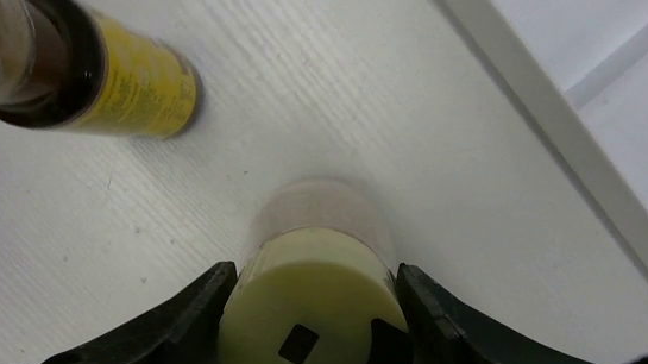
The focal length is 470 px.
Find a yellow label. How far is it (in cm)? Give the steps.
Position in the image: (149, 91)
Edges: (129, 134), (149, 38)
Apparent span = sqrt((149 - 129)^2 + (134 - 38)^2) = 98 px
Physical span ≈ 3.3 cm
Depth = focal length * physical span / apparent span = 470 * 3.3 / 98 = 15.8 cm
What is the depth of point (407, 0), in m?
0.214
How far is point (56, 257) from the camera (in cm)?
22.8
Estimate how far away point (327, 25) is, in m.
0.214
